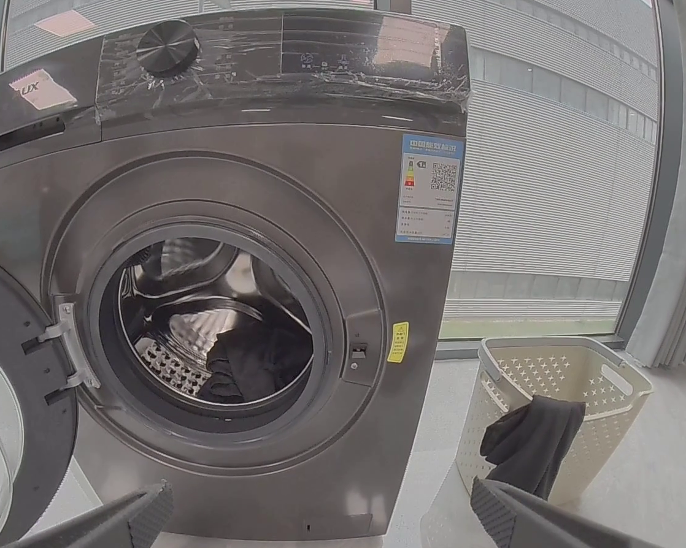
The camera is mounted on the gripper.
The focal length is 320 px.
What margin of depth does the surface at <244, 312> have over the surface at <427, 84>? Around 14.3 inches deeper.
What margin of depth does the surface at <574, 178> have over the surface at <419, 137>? Around 35.3 inches deeper.
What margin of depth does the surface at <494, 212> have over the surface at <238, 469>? Around 30.9 inches deeper.
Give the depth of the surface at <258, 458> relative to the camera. It's roughly 16.4 inches from the lens.
